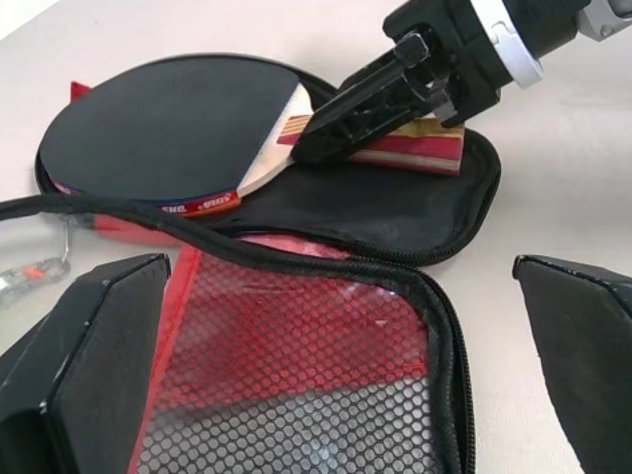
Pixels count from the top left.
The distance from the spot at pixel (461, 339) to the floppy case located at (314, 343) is 6 cm.
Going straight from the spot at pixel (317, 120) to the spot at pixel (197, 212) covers 8 cm.
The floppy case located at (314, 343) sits 21 cm from the camera.
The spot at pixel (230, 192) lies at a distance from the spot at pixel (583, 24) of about 17 cm.
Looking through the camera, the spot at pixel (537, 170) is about 28 cm away.
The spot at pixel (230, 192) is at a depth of 27 cm.
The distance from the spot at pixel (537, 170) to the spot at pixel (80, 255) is 24 cm.
